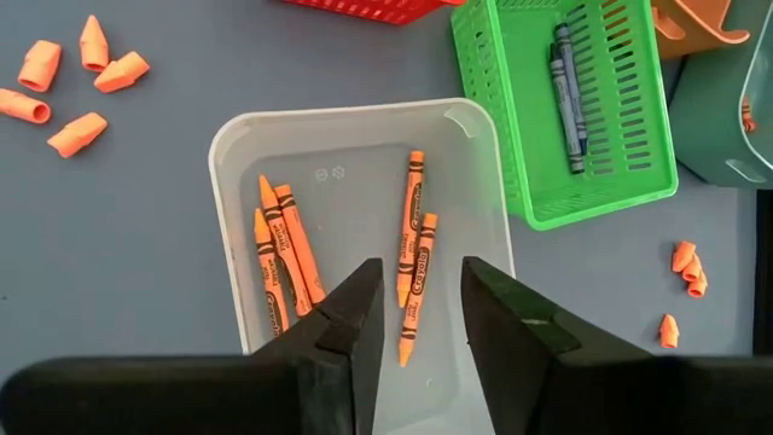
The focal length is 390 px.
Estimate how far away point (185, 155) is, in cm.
20.2
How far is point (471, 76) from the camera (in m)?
0.234
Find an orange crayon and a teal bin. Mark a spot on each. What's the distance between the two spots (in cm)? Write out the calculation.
Orange crayon: pixel (430, 218), depth ≈ 23.5 cm
Teal bin: pixel (726, 152), depth ≈ 26.8 cm
Offset in the image plane ≈ 21.3 cm
Depth offset = 26.8 − 23.5 = 3.3 cm
Straight-line distance = √(offset in the image plane² + depth offset²) = √(21.3² + 3.3²) = 21.6 cm
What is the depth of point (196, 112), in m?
0.204
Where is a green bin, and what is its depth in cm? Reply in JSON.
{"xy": [634, 181], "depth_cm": 24.8}
